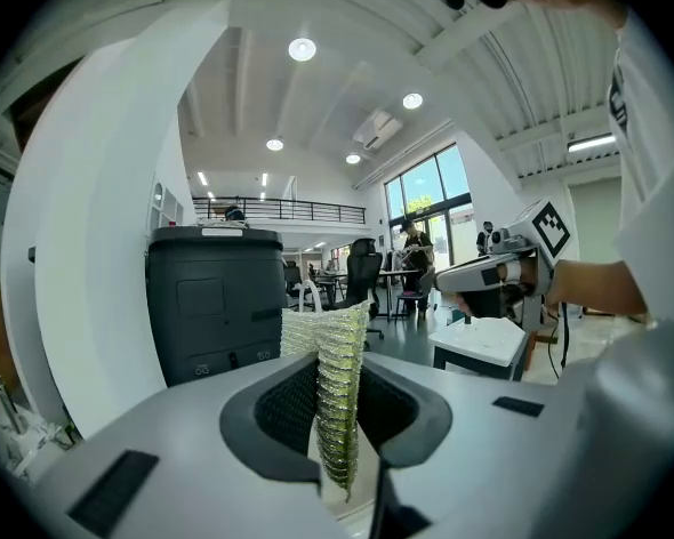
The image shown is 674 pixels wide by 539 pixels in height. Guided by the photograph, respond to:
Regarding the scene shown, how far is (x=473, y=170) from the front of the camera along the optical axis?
10.530ft

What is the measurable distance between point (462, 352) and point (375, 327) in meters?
1.70

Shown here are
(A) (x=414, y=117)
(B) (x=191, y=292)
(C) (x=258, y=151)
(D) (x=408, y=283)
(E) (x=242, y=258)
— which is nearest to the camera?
(B) (x=191, y=292)

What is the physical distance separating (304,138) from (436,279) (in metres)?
6.41

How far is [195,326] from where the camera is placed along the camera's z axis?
441 millimetres

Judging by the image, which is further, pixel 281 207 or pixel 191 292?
pixel 281 207

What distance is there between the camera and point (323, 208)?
621.0 cm

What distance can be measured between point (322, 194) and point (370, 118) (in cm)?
306.9

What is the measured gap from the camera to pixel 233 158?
440.0 cm

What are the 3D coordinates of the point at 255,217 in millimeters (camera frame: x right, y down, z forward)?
(-2642, -1684, 5122)

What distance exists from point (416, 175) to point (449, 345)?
6.00 meters

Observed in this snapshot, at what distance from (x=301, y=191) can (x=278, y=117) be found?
99.16 inches

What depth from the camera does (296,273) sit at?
3733 mm

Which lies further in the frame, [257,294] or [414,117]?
[414,117]

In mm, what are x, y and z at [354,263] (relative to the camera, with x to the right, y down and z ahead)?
(161, -57, 1553)

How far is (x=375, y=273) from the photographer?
5.404 ft

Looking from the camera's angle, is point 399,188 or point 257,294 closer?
point 257,294

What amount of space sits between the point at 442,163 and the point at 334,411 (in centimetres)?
608.5

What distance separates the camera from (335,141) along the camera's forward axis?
4935mm

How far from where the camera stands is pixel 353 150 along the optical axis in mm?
5395

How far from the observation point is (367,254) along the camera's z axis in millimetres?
1595

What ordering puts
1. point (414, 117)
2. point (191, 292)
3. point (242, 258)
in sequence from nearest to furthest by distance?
point (191, 292)
point (242, 258)
point (414, 117)

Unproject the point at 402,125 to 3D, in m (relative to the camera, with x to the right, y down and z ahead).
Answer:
(1.935, -4.245, 3.974)
